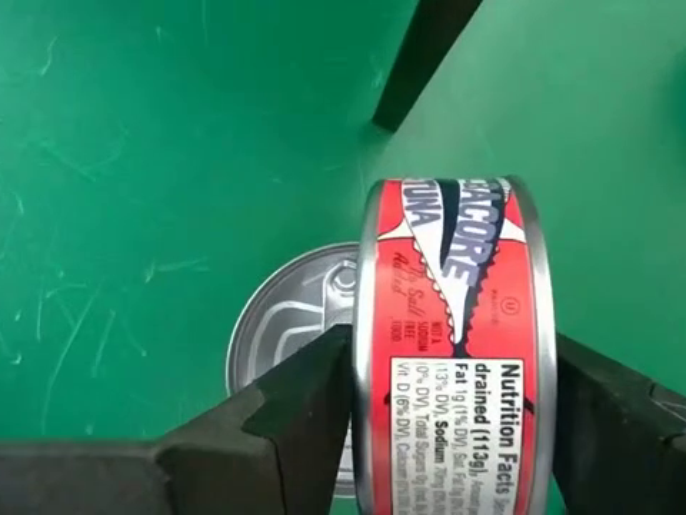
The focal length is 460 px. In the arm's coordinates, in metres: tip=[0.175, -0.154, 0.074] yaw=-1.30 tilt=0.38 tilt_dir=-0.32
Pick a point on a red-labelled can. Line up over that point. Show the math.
Red-labelled can: at (453, 344)
Where the gripper would land: (440, 342)
Offset right in the picture ≈ -0.008 m (measured parallel to the ground, though from here the point appears right of the landing spot)
Offset up in the picture ≈ 0.007 m
Picture right, in the arm's axes = (cos(yaw), sin(yaw)) = (cos(-1.30), sin(-1.30)) = (0.267, -0.964)
Picture up, in the arm's axes = (-sin(yaw), cos(yaw)) = (0.964, 0.267)
Move = offset right × picture right + offset up × picture up = -0.008 × (0.267, -0.964) + 0.007 × (0.964, 0.267) = (0.005, 0.010) m
Goal = tip + move = (0.175, -0.154) + (0.005, 0.010) = (0.180, -0.144) m
Distance to move = √(0.005² + 0.010²) = 0.011 m
Lined up to begin with (within 0.02 m)? 0.011 < 0.02, so yes
